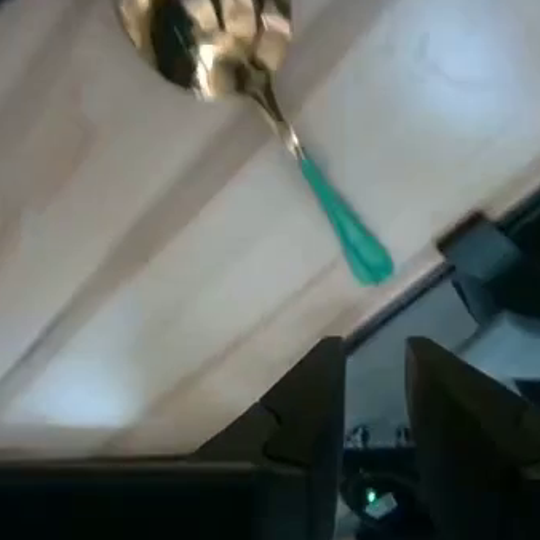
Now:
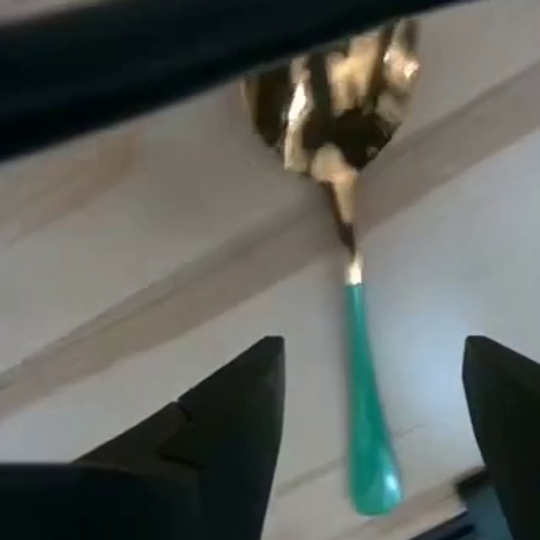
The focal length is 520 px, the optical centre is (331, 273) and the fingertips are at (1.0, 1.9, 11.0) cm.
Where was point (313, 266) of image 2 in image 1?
[262, 150]
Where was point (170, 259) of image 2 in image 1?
[150, 188]
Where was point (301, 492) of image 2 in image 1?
[325, 281]
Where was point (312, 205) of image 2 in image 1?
[242, 113]
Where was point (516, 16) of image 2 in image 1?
out of view
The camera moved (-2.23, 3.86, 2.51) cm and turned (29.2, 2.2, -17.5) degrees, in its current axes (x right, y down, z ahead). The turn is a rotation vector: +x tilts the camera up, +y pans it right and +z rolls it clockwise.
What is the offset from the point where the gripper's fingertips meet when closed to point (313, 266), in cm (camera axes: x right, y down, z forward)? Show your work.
Match in image 1: (262, 150)
Lens distortion: small
With the camera's turn undone = (262, 150) rotated by (-29.2, -2.2, 17.5) degrees = (241, 398)
Shift in y = 398 - 266 = 132 px
Pixels from centre = 398 - 273 = 125 px
Depth = (focal length * move down - pixels from centre * move ahead) / shift = (520 * 3.86 - 125 * 2.51) / 132 = (2007.2 - 313.75) / 132 = 1693.45 / 132 = 12.8 cm
Right of the camera = (x - centre x) * depth / focal length = (313 - 331) * 12.8 / 520 = -0.4 cm
Down from the camera = (y - centre y) * depth / focal length = (266 - 273) * 12.8 / 520 = -0.2 cm
Offset = (right, down, depth) - fingertips = (-0.4, -0.2, 12.8) - (1.0, 1.9, 11.0) = (-1.4, -2.1, 1.8) cm
Is that point where the fingertips would close? no
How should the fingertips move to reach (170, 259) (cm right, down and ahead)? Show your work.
Match in image 1: (150, 188)
Lens distortion: small
With the camera's turn undone = (150, 188) rotated by (-29.2, -2.2, 17.5) degrees = (117, 400)
Shift in y = 400 - 259 = 141 px
Pixels from centre = 400 - 273 = 127 px
Depth = (focal length * move down - pixels from centre * move ahead) / shift = (520 * 3.86 - 127 * 2.51) / 141 = (2007.2 - 318.77) / 141 = 1688.43 / 141 = 12.0 cm
Right of the camera = (x - centre x) * depth / focal length = (170 - 331) * 12.0 / 520 = -3.7 cm
Down from the camera = (y - centre y) * depth / focal length = (259 - 273) * 12.0 / 520 = -0.3 cm
Offset = (right, down, depth) - fingertips = (-3.7, -0.3, 12.0) - (1.0, 1.9, 11.0) = (-4.7, -2.2, 1.0) cm
Is that point where the fingertips would close? no
